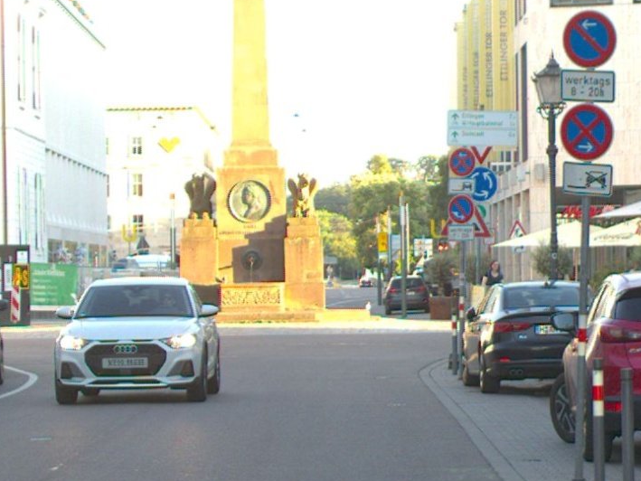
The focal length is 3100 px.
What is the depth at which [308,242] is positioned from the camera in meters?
78.2

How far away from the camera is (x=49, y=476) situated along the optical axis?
22.9 m

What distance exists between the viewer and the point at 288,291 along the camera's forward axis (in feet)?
253

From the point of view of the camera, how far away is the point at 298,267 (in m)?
78.1

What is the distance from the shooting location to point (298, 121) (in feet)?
258

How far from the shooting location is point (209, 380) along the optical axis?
35982 millimetres

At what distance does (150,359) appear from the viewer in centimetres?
3585
